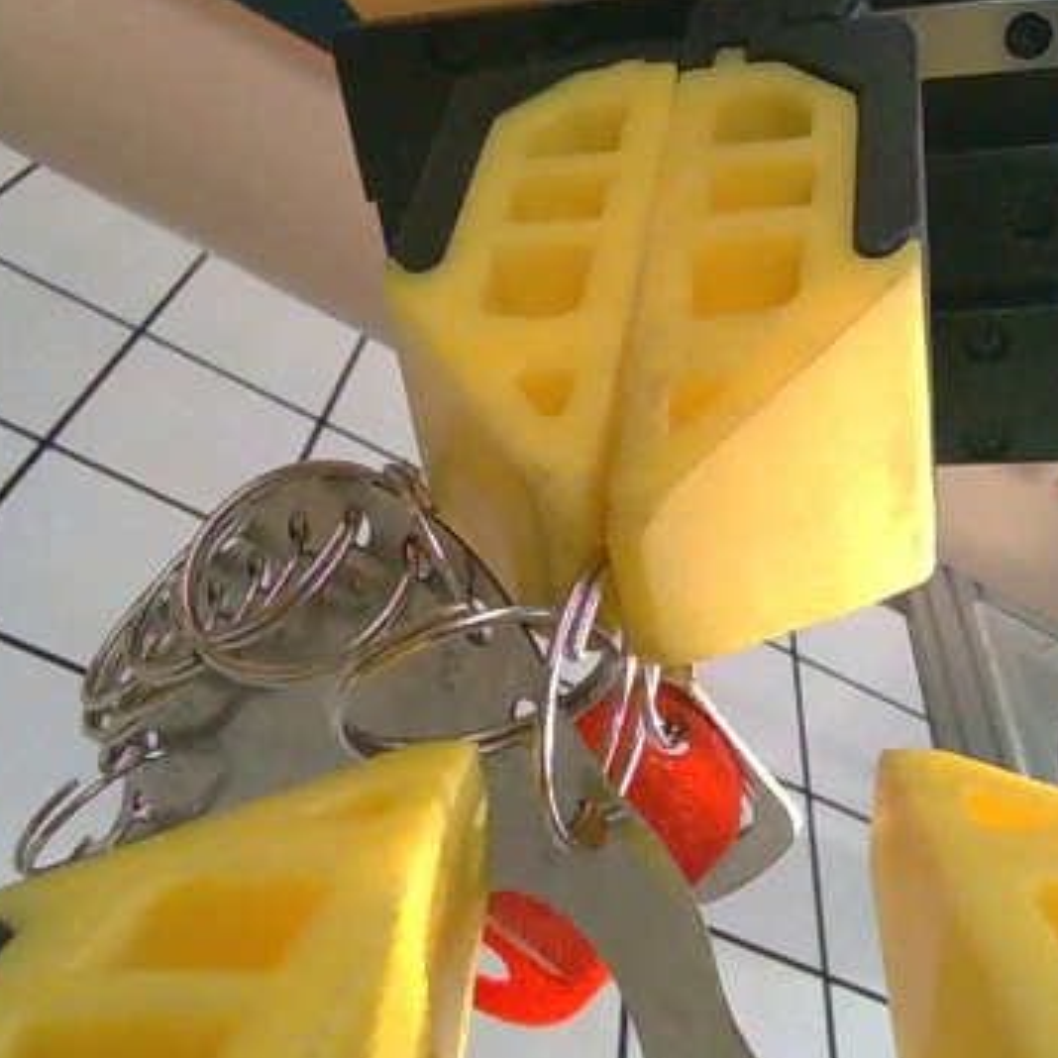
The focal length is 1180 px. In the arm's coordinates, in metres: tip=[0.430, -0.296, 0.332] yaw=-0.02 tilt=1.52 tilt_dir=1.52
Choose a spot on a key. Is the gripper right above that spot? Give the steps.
Key: pixel (699, 809)
Spot straight below the gripper: (662, 823)
Gap right in the picture ≈ 0.008 m
Gap up in the picture ≈ 0.008 m
Picture right, in the arm's axes = (cos(yaw), sin(yaw)) = (cos(-0.02), sin(-0.02)) = (1.000, -0.020)
Picture up, in the arm's axes = (-sin(yaw), cos(yaw)) = (0.020, 1.000)
Move = gap right * picture right + gap up * picture up = 0.008 * (1.000, -0.020) + 0.008 * (0.020, 1.000) = (0.008, 0.008) m
Goal = tip + move = (0.430, -0.296) + (0.008, 0.008) = (0.438, -0.288) m
Length of the move = sqrt(0.008^2 + 0.008^2) = 0.011 m
Lined up (within 0.02 m)? 0.011 < 0.02, so yes
